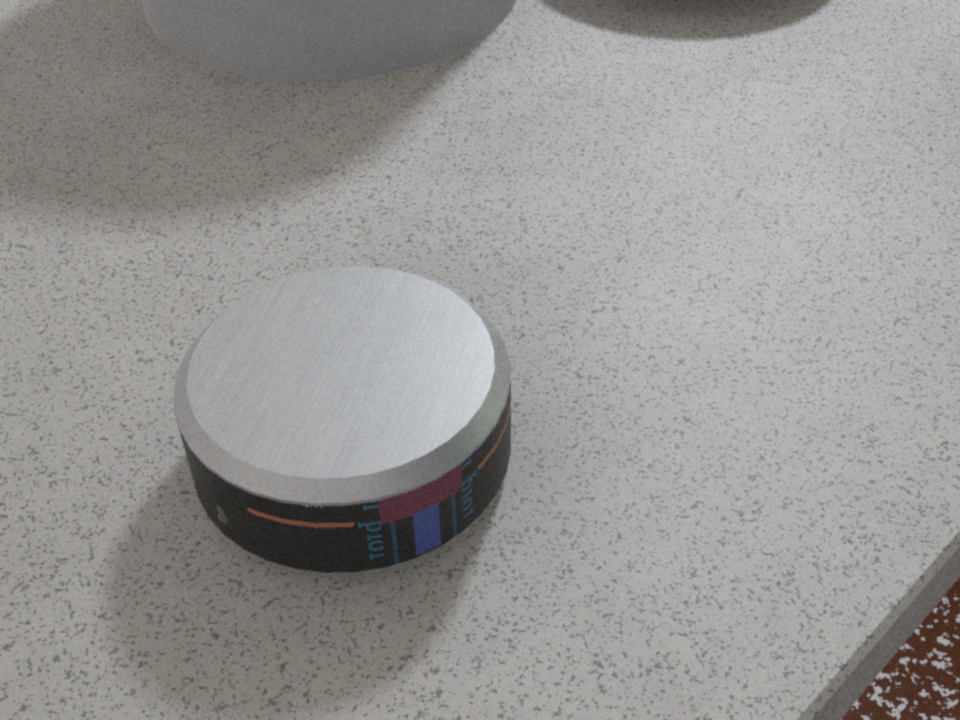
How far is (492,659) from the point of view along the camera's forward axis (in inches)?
10.97

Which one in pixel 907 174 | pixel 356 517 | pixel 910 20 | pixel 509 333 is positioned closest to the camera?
pixel 356 517

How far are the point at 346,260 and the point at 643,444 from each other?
0.394 ft

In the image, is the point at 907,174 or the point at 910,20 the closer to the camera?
the point at 907,174

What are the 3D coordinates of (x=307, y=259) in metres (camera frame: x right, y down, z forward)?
(-0.056, -0.033, 0.389)

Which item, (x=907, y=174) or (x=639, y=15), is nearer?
(x=907, y=174)

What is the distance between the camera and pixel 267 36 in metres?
0.458

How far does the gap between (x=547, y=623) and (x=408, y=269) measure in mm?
140

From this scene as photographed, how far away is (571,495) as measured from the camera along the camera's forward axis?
314 millimetres

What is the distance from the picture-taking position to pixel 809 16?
0.501 m

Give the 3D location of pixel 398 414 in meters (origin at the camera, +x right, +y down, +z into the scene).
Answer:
(-0.020, 0.013, 0.288)

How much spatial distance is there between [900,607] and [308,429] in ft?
0.486

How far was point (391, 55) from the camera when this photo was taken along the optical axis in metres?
0.468

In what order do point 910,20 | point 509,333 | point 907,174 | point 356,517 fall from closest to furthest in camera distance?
1. point 356,517
2. point 509,333
3. point 907,174
4. point 910,20

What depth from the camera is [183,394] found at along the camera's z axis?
296 millimetres

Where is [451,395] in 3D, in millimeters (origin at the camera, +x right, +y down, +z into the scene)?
(-7, 9, 292)

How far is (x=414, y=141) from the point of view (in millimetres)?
438

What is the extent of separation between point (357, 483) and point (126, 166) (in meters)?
0.208

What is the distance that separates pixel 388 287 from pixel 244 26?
184mm

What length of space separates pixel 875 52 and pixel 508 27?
14.8 cm

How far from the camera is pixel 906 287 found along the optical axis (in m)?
0.373

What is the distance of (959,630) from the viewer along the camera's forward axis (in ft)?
4.470
